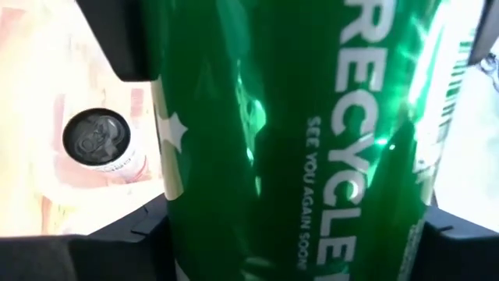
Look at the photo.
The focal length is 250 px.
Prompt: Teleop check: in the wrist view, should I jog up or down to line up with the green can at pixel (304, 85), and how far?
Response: up: 49 millimetres

